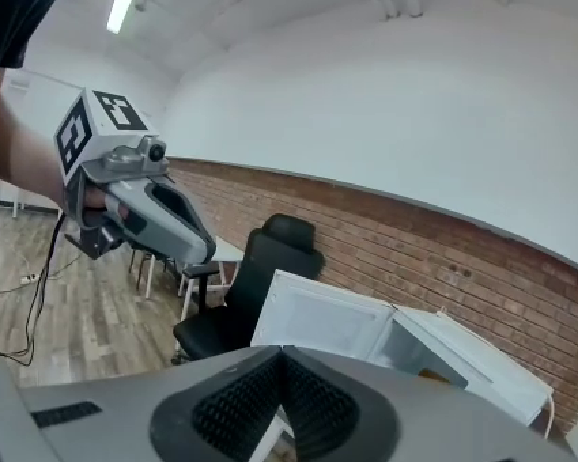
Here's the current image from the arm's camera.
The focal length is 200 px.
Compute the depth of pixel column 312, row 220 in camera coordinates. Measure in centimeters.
130.2
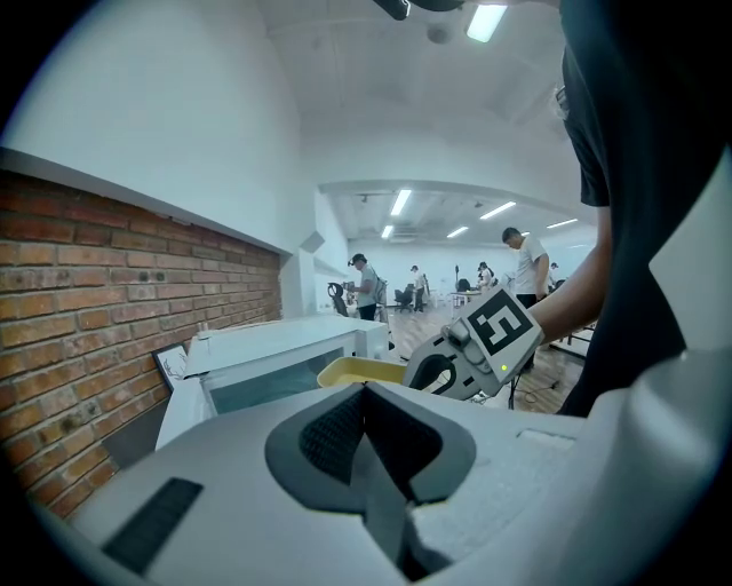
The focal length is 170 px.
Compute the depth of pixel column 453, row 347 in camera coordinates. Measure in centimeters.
19.4
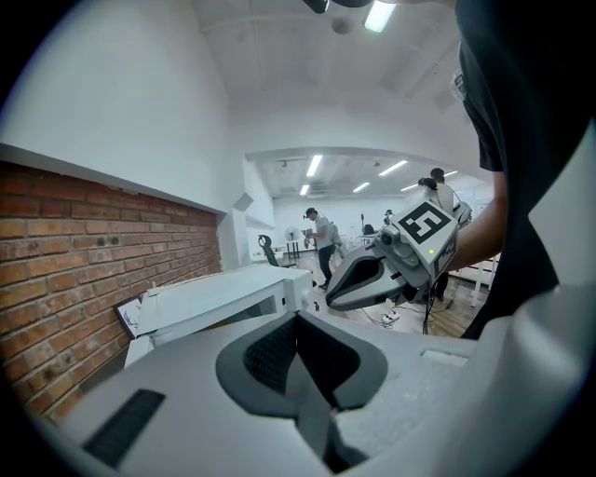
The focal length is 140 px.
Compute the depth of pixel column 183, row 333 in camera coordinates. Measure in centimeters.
18.2
